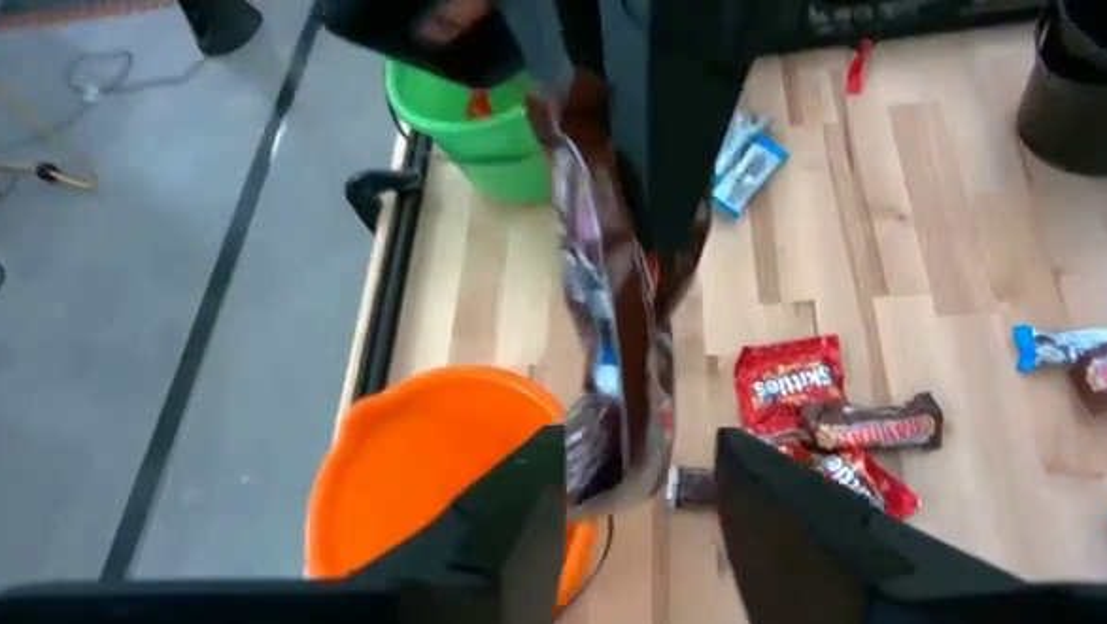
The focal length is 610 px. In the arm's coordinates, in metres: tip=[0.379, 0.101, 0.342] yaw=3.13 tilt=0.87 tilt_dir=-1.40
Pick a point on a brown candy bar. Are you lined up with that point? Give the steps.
Brown candy bar: pixel (611, 360)
Going straight down, the gripper lands at: (644, 454)
Error right in the picture ≈ -0.004 m
Error up in the picture ≈ 0.014 m
Picture right, in the arm's axes = (cos(yaw), sin(yaw)) = (cos(3.13), sin(3.13)) = (-1.000, 0.012)
Picture up, in the arm's axes = (-sin(yaw), cos(yaw)) = (-0.012, -1.000)
Move = error right × picture right + error up × picture up = -0.004 × (-1.000, 0.012) + 0.014 × (-0.012, -1.000) = (0.004, -0.014) m
Goal = tip + move = (0.379, 0.101) + (0.004, -0.014) = (0.383, 0.087) m
Length of the move = √(0.004² + (-0.014)²) = 0.015 m
Lined up (within 0.02 m)? 0.015 < 0.02, so yes
